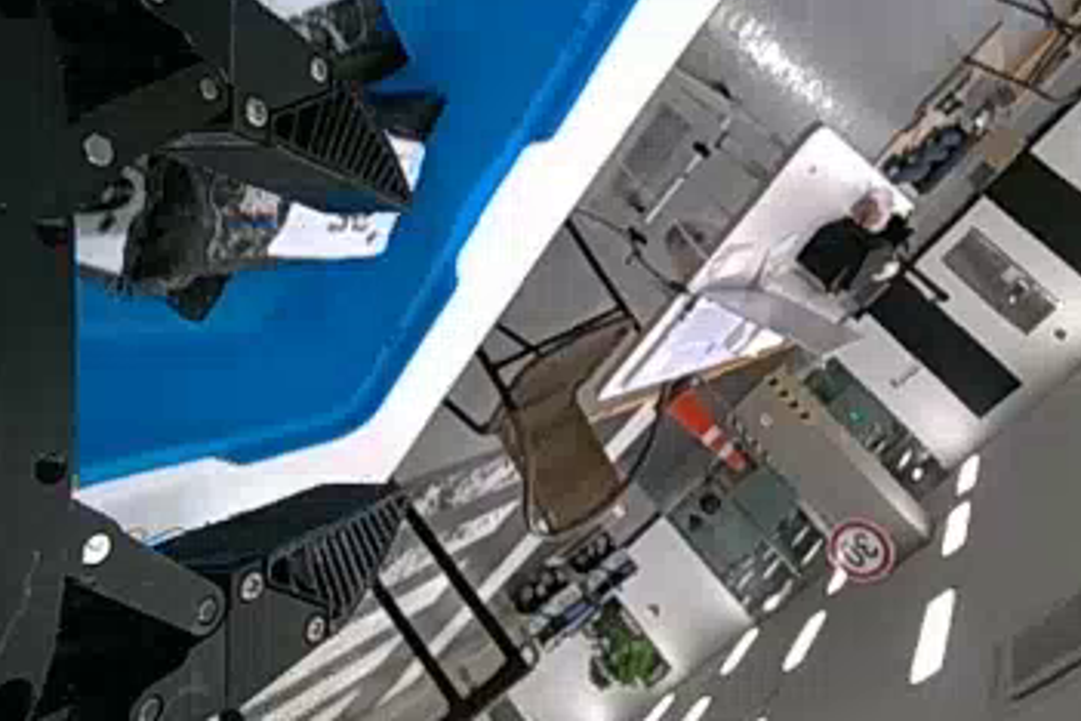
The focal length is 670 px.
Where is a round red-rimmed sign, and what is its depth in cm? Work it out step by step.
Location: (863, 553)
Edges: (829, 549), (894, 549)
Apparent size = 894 - 829 = 65 px
Actual size ≈ 44.2 cm
Depth = focal length × actual size / apparent size = 670 × 44.2 / 65 = 455.6 cm
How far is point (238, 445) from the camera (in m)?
0.327
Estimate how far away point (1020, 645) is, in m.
3.871
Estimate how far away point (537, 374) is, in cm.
168.4
